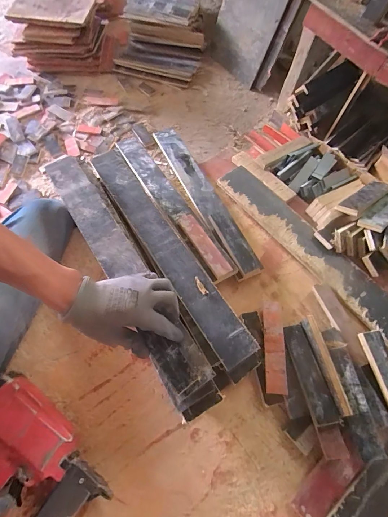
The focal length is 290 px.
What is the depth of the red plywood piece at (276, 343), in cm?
51.9
